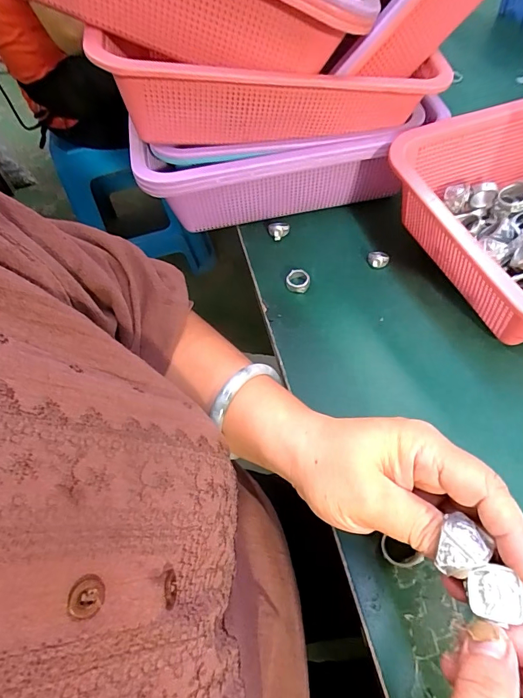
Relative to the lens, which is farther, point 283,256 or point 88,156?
point 88,156

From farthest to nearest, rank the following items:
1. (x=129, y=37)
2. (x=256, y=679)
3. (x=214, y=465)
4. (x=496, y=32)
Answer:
(x=496, y=32), (x=129, y=37), (x=256, y=679), (x=214, y=465)

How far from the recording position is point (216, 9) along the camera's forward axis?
0.27m

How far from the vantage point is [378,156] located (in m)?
0.37

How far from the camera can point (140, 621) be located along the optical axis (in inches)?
6.32

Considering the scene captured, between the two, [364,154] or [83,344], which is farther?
[364,154]

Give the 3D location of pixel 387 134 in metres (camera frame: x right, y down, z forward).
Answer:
(0.117, -0.198, 0.373)

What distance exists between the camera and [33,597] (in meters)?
0.15

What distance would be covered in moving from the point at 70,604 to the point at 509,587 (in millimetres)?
175

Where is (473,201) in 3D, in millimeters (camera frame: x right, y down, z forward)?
(203, -142, 389)

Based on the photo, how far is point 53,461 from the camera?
16.5cm

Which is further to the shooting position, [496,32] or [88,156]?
[88,156]

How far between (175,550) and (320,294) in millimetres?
269

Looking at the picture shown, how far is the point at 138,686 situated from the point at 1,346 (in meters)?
0.14

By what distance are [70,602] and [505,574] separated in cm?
17.5

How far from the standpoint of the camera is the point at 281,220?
17.55 inches

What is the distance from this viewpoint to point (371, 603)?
25.5 centimetres

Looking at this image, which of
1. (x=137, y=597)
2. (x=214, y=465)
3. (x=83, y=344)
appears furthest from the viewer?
(x=214, y=465)

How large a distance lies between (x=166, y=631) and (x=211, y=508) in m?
0.06

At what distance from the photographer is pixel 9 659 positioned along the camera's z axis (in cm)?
13.7

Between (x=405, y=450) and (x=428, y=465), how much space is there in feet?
0.04

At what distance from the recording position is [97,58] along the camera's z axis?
0.29 m

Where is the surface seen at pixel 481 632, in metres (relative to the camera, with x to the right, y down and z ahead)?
(0.090, 0.116, 0.168)
